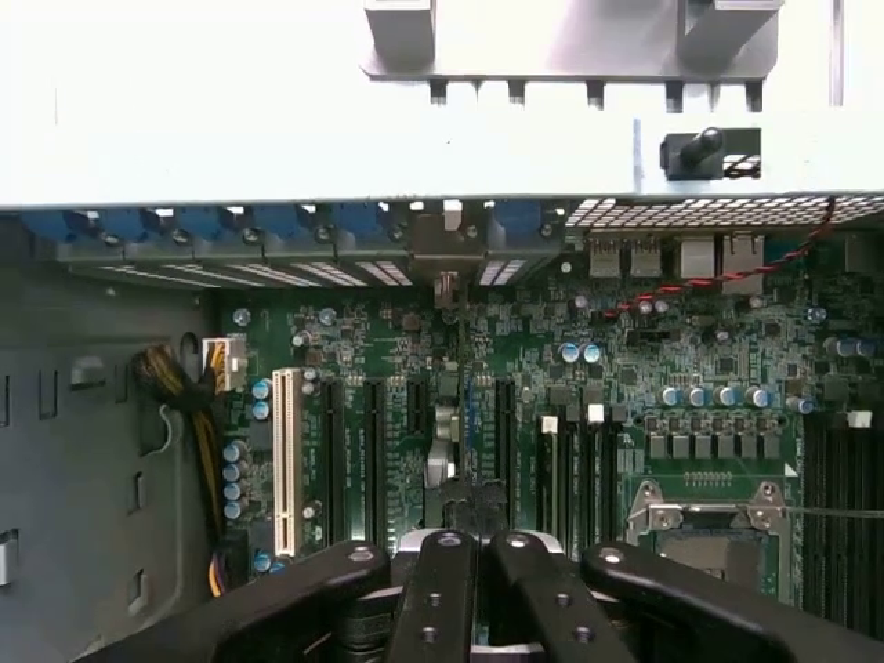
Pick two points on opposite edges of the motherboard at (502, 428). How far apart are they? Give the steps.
Real size ≈ 27.6 cm
Opposite edges: (226, 435), (807, 422)
Size in the image = √((807 − 226)² + (435 − 422)²) = 581 px
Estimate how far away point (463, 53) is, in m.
0.272
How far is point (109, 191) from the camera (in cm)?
11.1
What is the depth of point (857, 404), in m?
0.249
